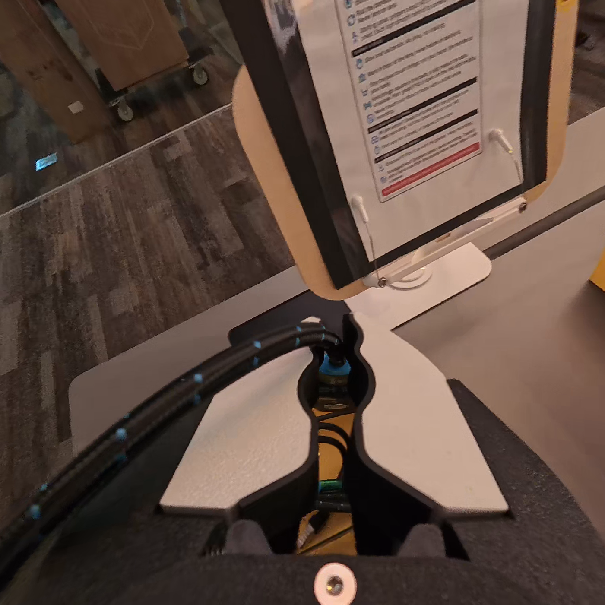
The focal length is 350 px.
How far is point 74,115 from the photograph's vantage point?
9.030ft

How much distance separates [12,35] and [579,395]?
326.9 centimetres

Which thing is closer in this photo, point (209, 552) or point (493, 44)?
point (209, 552)

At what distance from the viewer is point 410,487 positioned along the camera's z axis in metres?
0.06

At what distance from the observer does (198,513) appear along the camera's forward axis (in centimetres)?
6.0

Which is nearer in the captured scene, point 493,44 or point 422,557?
point 422,557

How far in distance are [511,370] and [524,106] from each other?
11.85 inches

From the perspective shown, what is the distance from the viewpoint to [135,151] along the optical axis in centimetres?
257.9

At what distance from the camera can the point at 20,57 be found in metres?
2.48

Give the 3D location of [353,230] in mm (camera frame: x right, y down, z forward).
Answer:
(57, -70, 369)

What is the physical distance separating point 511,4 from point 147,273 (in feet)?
5.91

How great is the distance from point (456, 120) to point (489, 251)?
0.26 metres

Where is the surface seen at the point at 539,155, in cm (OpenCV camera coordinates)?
(27.2, -16.3, 38.9)

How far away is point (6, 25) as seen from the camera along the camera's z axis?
2.39 meters

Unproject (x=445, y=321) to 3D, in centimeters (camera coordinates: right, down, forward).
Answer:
(21.4, 3.1, 49.0)

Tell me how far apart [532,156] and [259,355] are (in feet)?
1.45

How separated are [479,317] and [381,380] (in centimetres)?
45.7

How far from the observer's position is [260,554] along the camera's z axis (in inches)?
1.97

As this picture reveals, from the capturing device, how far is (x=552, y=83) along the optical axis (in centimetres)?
35.9

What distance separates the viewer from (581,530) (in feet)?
0.17
